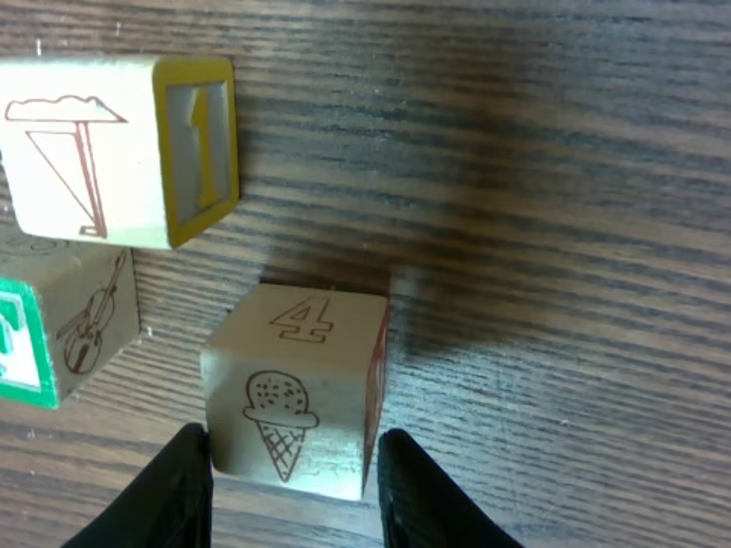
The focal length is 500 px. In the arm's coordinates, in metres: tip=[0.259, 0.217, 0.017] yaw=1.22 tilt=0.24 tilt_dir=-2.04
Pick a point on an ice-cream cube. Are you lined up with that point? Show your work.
Ice-cream cube: pixel (288, 373)
Where the gripper would land: (306, 453)
Error right in the picture ≈ -0.002 m
Error up in the picture ≈ 0.021 m
Picture right, in the arm's axes = (cos(yaw), sin(yaw)) = (cos(1.22), sin(1.22)) = (0.344, 0.939)
Picture up, in the arm's axes = (-sin(yaw), cos(yaw)) = (-0.939, 0.344)
Move = error right · picture right + error up · picture up = -0.002 · (0.344, 0.939) + 0.021 · (-0.939, 0.344) = (-0.020, 0.005) m
Goal = tip + move = (0.259, 0.217) + (-0.020, 0.005) = (0.239, 0.222) m
Distance to move = √((-0.020)² + 0.005²) = 0.021 m
Lined up (within 0.02 m)? 0.021 ≥ 0.02, so no
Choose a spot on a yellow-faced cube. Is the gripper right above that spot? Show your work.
Yellow-faced cube: pixel (107, 145)
Where the gripper would land: (306, 453)
Error right in the picture ≈ -0.030 m
Error up in the picture ≈ 0.057 m
Picture right, in the arm's axes = (cos(yaw), sin(yaw)) = (cos(1.22), sin(1.22)) = (0.344, 0.939)
Picture up, in the arm's axes = (-sin(yaw), cos(yaw)) = (-0.939, 0.344)
Move = error right · picture right + error up · picture up = -0.030 · (0.344, 0.939) + 0.057 · (-0.939, 0.344) = (-0.064, -0.009) m
Goal = tip + move = (0.259, 0.217) + (-0.064, -0.009) = (0.195, 0.208) m
Distance to move = √((-0.064)² + (-0.009)²) = 0.065 m
Lined up (within 0.02 m)? 0.065 ≥ 0.02, so no
